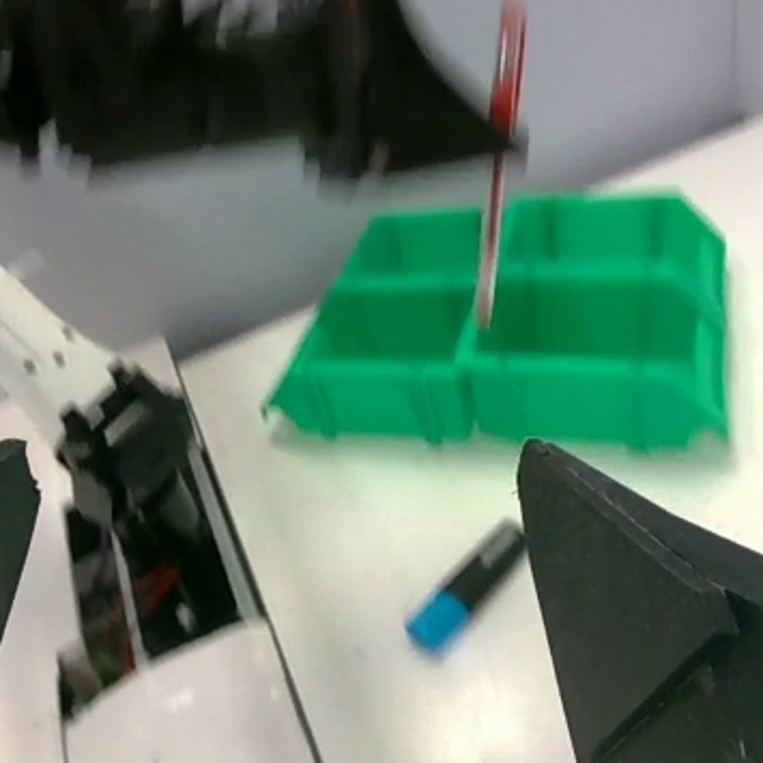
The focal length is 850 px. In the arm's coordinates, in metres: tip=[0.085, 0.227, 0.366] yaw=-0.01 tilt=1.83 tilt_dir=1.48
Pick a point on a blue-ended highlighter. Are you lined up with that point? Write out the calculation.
Blue-ended highlighter: pixel (491, 562)
Going straight down, the gripper lands: below the picture
Error right in the picture ≈ 0.025 m
Error up in the picture ≈ 0.256 m
Picture right, in the arm's axes = (cos(yaw), sin(yaw)) = (cos(-0.01), sin(-0.01)) = (1.000, -0.010)
Picture up, in the arm's axes = (-sin(yaw), cos(yaw)) = (0.010, 1.000)
Move = error right × picture right + error up × picture up = 0.025 × (1.000, -0.010) + 0.256 × (0.010, 1.000) = (0.028, 0.256) m
Target = tip + move = (0.085, 0.227) + (0.028, 0.256) = (0.113, 0.483) m
Distance to move = √(0.028² + 0.256²) = 0.258 m
Lined up (within 0.02 m)? 0.258 ≥ 0.02, so no
